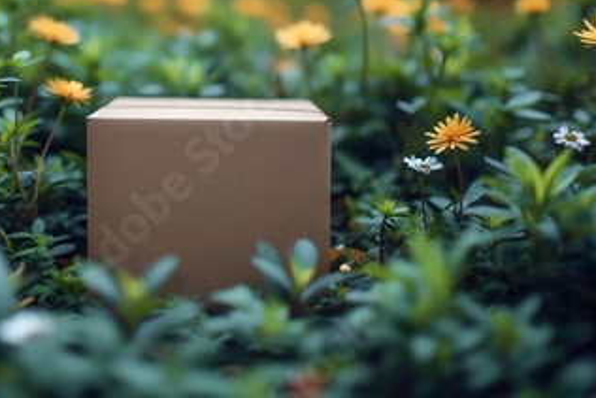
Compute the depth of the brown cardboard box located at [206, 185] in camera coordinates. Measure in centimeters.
Its depth is about 91.2 centimeters.
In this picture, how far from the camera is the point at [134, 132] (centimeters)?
I'd estimate 90.7 centimeters.
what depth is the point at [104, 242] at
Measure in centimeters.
The camera is 91.8 centimeters from the point at [104, 242].
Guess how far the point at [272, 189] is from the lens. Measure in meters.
Close to 0.913 meters.
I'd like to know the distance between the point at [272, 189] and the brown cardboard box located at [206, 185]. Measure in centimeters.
It's about 5.0 centimeters.
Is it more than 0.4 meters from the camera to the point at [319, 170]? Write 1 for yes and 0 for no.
1
